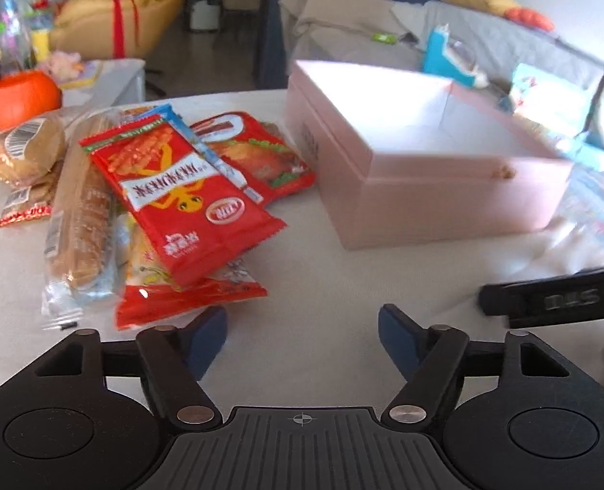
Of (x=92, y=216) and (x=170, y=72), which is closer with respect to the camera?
(x=92, y=216)

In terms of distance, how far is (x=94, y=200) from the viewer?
178 millimetres

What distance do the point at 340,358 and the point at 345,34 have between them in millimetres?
1531

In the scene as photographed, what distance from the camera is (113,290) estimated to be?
0.171 meters

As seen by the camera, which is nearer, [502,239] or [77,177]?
[77,177]

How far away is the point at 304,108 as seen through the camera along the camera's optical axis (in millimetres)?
285

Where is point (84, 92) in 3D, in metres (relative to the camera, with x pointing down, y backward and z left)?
(-0.365, -0.706, 0.535)

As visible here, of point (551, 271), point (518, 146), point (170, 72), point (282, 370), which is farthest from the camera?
point (170, 72)

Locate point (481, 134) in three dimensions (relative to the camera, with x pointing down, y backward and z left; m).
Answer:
(-0.110, -0.320, -0.183)

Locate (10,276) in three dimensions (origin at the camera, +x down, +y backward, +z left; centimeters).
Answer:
(2.2, -16.4, 17.5)

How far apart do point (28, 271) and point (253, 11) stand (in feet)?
9.814

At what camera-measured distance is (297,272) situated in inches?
8.01

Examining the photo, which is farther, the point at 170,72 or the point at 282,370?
the point at 170,72

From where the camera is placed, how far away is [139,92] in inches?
36.17

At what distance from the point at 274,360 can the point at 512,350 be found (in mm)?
107

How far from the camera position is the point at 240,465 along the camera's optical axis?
1.93 inches

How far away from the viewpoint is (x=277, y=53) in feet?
5.734

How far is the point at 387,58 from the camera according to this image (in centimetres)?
110.1

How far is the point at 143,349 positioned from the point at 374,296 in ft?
0.454

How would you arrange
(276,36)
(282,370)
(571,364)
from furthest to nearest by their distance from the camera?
(276,36)
(282,370)
(571,364)

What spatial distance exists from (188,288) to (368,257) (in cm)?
11.0

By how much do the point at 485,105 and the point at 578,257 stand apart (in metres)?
0.174

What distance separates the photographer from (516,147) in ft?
0.905
